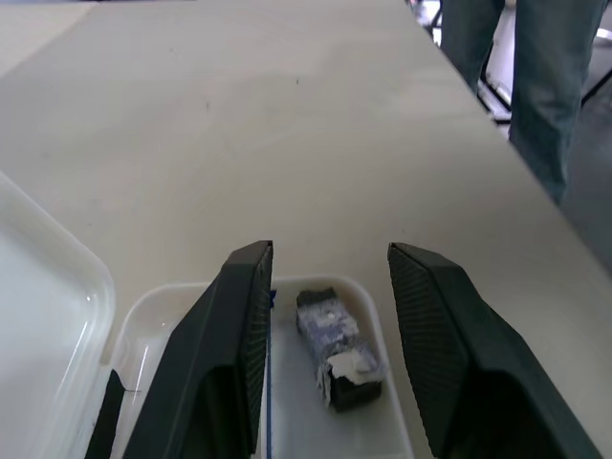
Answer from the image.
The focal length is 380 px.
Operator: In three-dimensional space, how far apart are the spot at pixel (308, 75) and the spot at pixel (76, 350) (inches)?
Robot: About 9.7 inches.
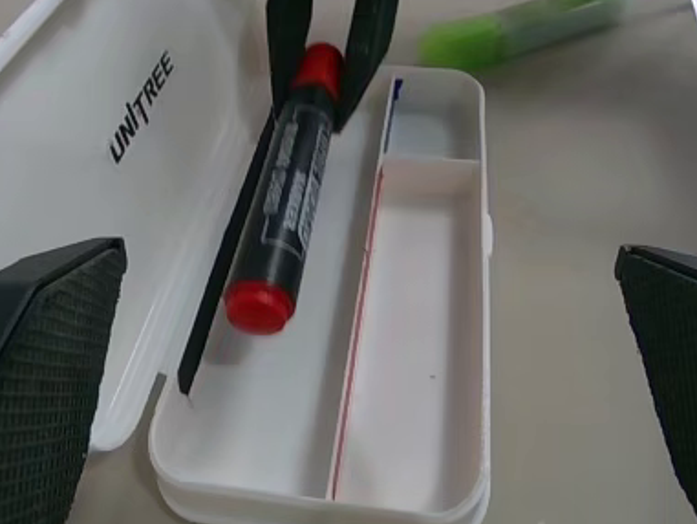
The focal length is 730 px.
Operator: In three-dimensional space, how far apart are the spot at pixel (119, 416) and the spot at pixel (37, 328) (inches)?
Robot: About 5.5 inches.
